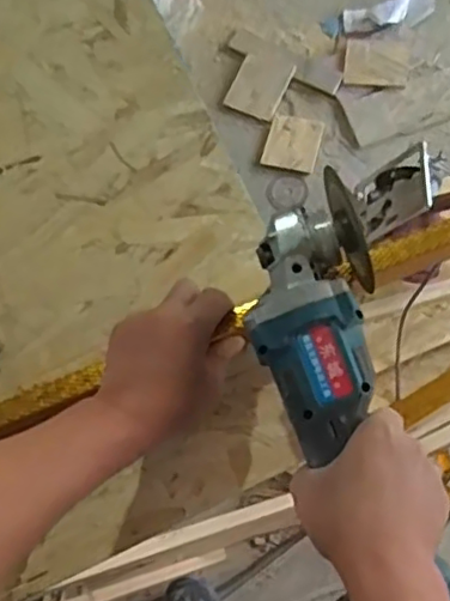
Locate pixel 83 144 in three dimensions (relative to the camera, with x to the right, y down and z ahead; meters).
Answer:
(-0.123, -0.137, 0.650)

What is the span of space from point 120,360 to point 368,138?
1152 mm

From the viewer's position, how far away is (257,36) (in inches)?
62.96

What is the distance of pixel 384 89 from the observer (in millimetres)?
1530

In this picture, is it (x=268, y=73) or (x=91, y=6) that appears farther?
(x=268, y=73)

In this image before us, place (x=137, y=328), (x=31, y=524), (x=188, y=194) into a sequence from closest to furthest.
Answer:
(x=31, y=524) < (x=137, y=328) < (x=188, y=194)

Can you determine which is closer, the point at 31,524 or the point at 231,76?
the point at 31,524

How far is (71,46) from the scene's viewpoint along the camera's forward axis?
691 mm

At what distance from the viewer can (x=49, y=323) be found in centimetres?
60.5

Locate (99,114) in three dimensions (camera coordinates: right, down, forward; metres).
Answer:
(-0.110, -0.165, 0.658)

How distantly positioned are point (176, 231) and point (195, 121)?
0.106 m

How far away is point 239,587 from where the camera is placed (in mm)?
1283

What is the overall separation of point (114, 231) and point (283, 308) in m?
0.228

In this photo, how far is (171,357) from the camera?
1.522ft

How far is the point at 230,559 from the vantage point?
128.3 cm

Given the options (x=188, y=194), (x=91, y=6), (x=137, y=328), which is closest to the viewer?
(x=137, y=328)

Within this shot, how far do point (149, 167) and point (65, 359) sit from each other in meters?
0.179

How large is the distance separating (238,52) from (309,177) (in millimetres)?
328

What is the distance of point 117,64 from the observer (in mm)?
674

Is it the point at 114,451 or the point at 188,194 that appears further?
the point at 188,194

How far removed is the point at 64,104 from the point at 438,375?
887 millimetres

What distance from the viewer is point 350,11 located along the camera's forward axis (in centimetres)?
159.2

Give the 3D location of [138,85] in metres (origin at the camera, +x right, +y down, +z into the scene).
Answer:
(-0.077, -0.192, 0.662)
